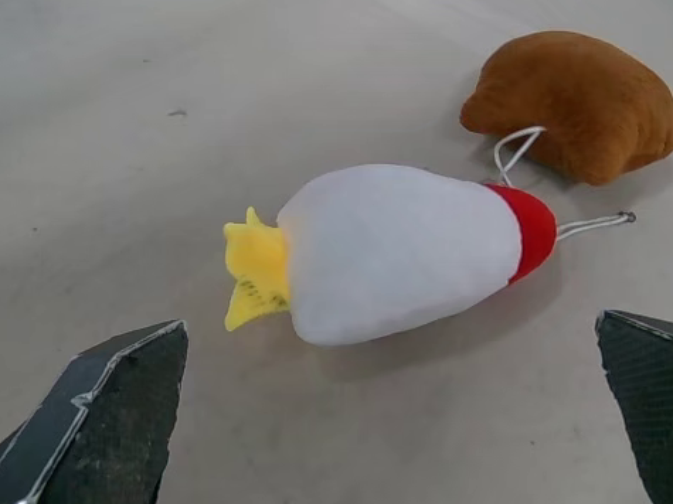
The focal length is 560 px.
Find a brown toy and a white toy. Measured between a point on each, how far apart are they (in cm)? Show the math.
Brown toy: pixel (578, 104), depth ≈ 22.7 cm
White toy: pixel (394, 252), depth ≈ 16.3 cm
Offset in the image plane ≈ 10.3 cm
Depth offset = 22.7 - 16.3 = 6.4 cm
Distance = sqrt(offset in the image plane^2 + depth offset^2) = sqrt(10.3^2 + 6.4^2) = 12.1 cm
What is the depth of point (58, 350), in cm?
18.6
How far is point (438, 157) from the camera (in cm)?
25.1
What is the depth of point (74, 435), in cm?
6.4
